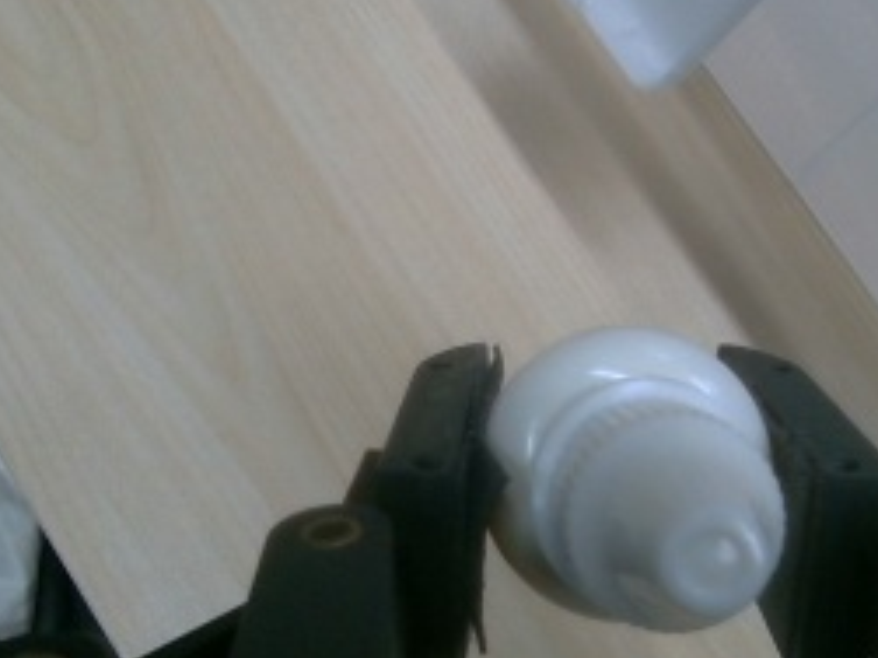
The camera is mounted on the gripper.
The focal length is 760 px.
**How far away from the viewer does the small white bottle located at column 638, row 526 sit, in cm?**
6.7 centimeters

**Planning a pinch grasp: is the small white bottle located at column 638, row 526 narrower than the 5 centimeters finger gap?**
Yep

